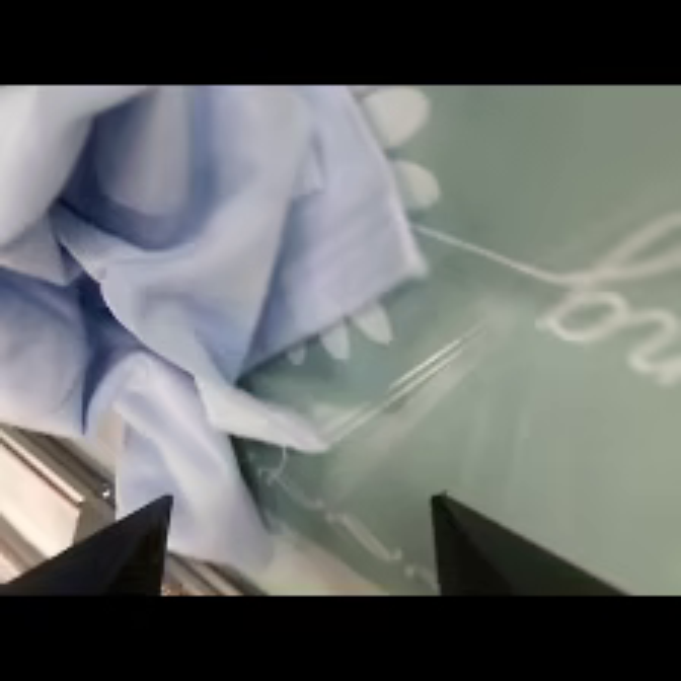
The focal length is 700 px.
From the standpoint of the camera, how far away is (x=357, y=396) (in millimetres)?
234

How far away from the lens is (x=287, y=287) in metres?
0.231

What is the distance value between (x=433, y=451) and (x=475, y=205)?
0.264 feet

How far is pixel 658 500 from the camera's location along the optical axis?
17.7cm

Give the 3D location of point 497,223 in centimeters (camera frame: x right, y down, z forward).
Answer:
(5.1, -3.9, 17.6)

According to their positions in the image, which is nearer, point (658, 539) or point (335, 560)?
point (658, 539)

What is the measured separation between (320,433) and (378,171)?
0.324 feet

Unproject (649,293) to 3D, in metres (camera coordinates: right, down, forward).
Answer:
(0.080, -0.019, 0.159)

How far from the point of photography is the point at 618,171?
0.153 meters

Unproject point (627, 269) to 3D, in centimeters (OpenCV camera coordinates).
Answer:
(7.6, -2.5, 16.0)

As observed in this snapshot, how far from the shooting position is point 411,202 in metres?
0.190

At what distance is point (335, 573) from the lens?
0.283 m

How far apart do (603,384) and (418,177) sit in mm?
72

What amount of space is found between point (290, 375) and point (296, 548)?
0.085 m

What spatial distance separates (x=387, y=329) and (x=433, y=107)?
0.066 m

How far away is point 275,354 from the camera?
251 mm

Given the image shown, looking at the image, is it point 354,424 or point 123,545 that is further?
point 354,424

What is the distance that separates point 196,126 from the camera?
0.206 metres

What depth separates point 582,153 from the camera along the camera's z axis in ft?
0.512

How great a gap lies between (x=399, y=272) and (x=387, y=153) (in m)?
0.033

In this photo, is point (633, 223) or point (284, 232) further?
point (284, 232)
